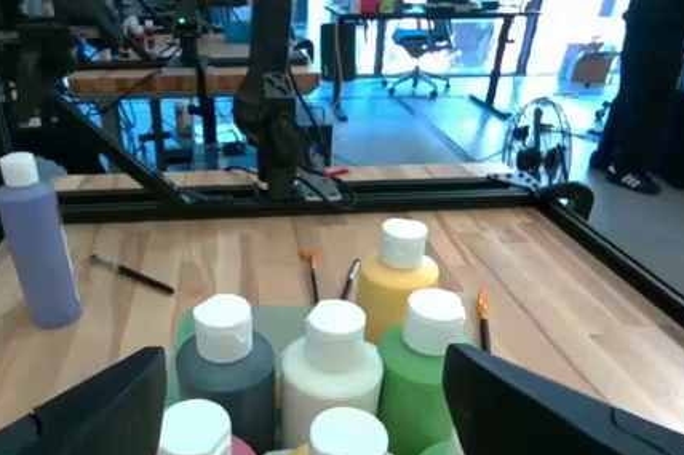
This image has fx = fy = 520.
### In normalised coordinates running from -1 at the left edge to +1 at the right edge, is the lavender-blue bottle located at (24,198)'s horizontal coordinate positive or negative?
negative

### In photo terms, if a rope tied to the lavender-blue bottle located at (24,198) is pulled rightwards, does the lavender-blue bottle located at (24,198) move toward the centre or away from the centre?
toward the centre

